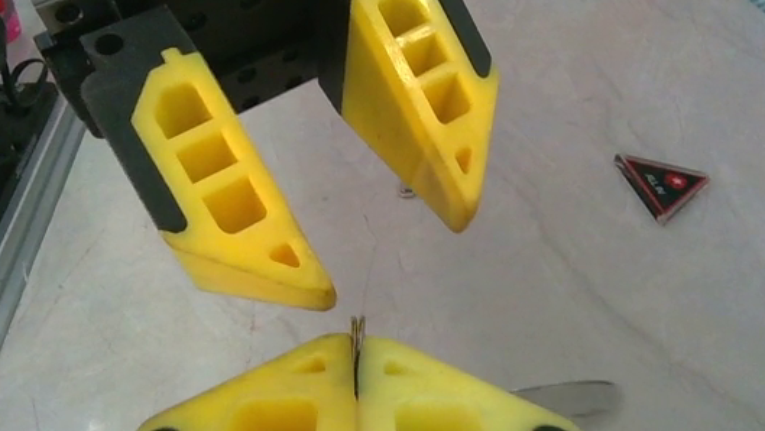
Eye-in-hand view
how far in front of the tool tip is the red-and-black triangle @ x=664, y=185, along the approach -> ~30.0 cm
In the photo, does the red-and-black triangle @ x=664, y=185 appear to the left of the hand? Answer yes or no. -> No
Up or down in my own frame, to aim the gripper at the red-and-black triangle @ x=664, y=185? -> Down
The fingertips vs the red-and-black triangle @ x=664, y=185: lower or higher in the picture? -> Lower
